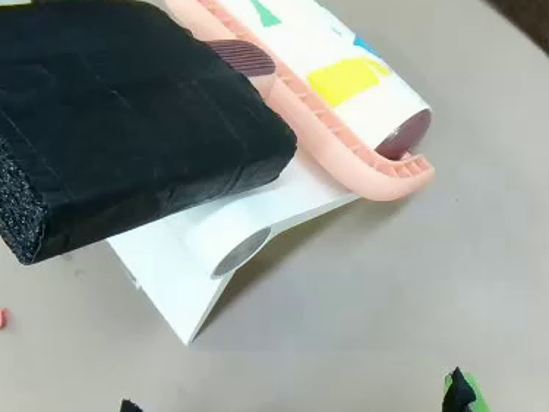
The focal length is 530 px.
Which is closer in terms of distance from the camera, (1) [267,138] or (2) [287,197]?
(1) [267,138]

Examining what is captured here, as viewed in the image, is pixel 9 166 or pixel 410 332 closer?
pixel 9 166

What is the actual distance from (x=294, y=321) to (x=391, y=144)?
0.311 ft

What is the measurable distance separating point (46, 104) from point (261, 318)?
0.158 metres

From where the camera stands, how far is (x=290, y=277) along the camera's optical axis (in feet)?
0.803

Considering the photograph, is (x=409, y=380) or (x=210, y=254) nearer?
(x=210, y=254)

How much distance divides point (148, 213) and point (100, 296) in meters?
0.154

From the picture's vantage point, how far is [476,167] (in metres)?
0.244

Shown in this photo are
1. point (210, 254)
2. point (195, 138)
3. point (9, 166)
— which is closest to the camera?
point (9, 166)

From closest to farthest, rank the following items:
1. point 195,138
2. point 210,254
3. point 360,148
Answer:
point 195,138 < point 210,254 < point 360,148

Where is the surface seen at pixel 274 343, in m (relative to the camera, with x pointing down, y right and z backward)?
(0.064, 0.000, -0.239)

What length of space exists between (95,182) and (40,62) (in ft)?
0.134

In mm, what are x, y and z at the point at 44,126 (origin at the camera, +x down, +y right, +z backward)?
(-18, -50, -107)

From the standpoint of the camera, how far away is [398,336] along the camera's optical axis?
0.762 feet

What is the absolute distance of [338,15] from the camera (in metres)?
0.272

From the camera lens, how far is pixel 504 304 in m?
0.228

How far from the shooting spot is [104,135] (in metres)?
0.115

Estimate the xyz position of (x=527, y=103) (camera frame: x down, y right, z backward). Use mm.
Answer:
(-55, 129, -248)

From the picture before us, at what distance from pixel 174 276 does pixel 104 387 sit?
0.259 ft

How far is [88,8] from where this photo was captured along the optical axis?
0.487 ft

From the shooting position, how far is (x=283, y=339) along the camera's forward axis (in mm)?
239

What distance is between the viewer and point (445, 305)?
232mm

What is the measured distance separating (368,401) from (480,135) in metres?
0.139
